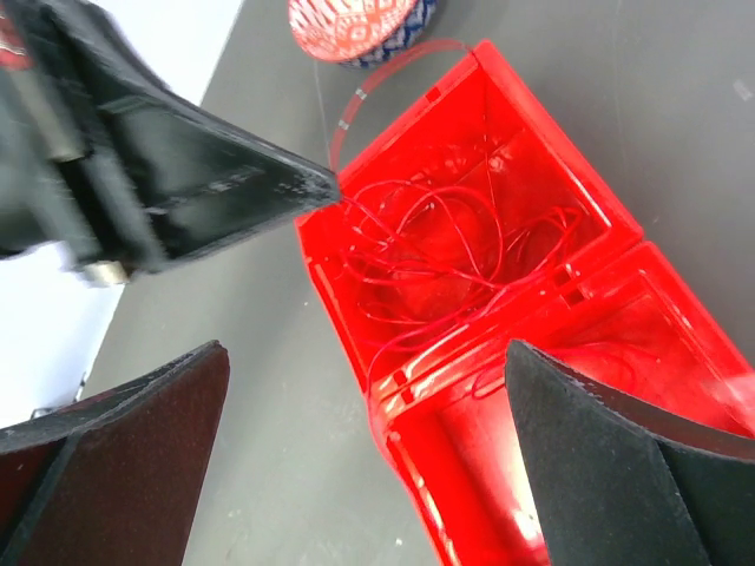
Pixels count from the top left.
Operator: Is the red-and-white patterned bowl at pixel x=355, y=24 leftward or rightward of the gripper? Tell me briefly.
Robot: Easy: left.
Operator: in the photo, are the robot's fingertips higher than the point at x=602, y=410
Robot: Yes.
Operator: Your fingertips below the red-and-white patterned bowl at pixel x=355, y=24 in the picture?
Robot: Yes.
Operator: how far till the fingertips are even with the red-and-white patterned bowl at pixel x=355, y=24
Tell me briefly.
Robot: Something like 29.5 cm.
